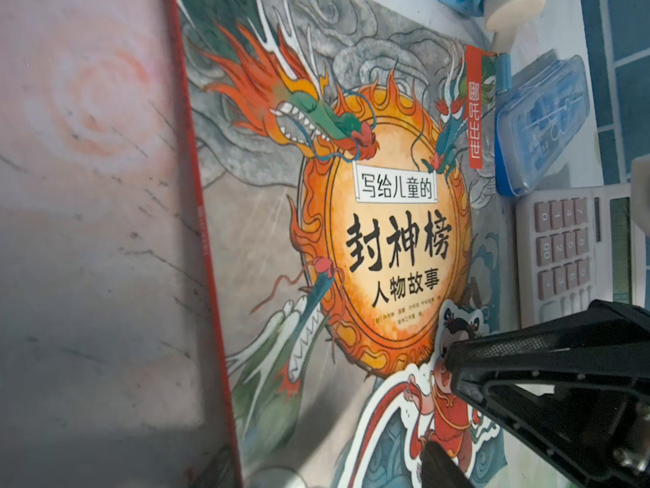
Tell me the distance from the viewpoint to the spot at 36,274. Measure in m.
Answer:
roughly 0.070 m
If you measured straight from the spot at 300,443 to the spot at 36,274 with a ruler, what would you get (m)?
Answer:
roughly 0.089 m
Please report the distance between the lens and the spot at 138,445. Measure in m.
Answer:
roughly 0.079 m
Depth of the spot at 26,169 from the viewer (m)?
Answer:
roughly 0.071 m
